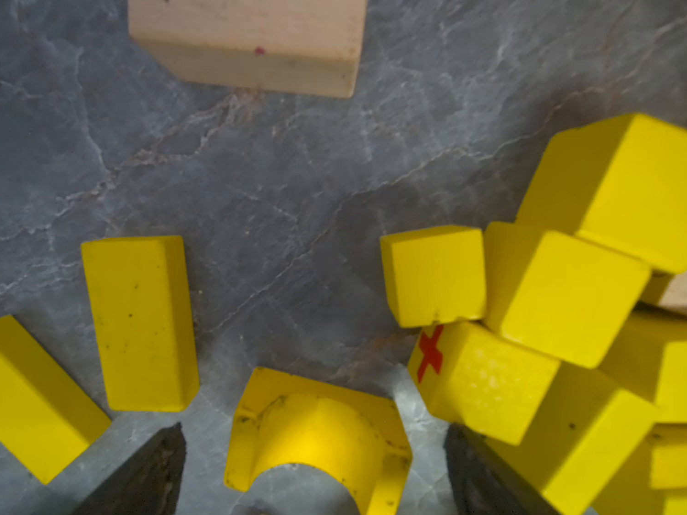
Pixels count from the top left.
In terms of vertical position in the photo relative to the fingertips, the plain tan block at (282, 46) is further up.
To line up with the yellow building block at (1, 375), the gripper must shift left.
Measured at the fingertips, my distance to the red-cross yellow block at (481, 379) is 5.5 cm.
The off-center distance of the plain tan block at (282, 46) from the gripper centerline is 0.6 cm left.
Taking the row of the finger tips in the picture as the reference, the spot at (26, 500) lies below it.
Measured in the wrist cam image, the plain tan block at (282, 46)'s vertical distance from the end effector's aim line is 10.0 cm up.
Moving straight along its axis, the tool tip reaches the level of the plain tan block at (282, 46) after 3.0 cm.
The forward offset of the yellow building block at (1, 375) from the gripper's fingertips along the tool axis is 2.8 cm.
